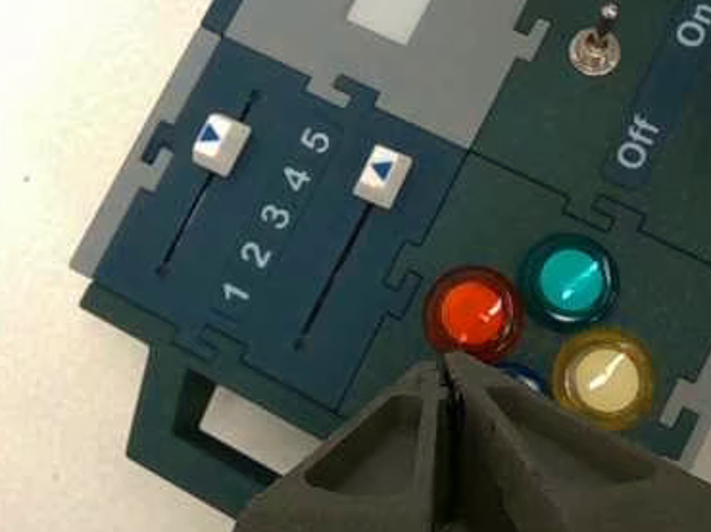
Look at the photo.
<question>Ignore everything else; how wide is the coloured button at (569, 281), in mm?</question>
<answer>31 millimeters</answer>
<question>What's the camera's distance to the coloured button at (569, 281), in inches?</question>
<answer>10.5 inches</answer>
